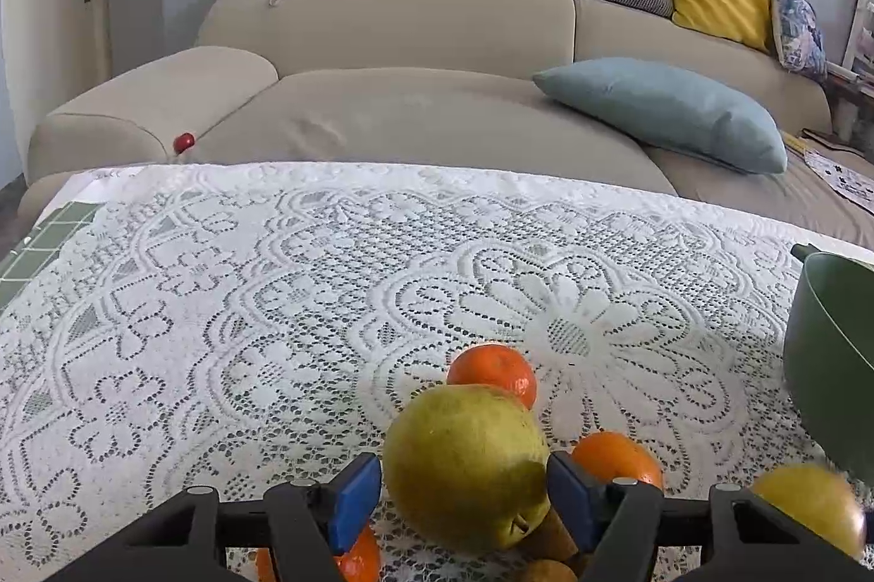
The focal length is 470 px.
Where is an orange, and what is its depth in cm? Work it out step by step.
Location: (493, 364)
Edge pixels: (456, 358), (536, 383)
Span in pixels = sqrt((536 - 456)^2 + (383 - 358)^2) = 84 px
Actual span ≈ 4.1 cm
Depth = focal length * actual span / span in pixels = 470 * 4.1 / 84 = 22.9 cm
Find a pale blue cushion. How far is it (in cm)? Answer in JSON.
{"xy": [673, 108], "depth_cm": 64.2}
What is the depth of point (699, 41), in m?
1.016
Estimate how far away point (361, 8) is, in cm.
93.4
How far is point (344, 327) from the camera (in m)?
0.283
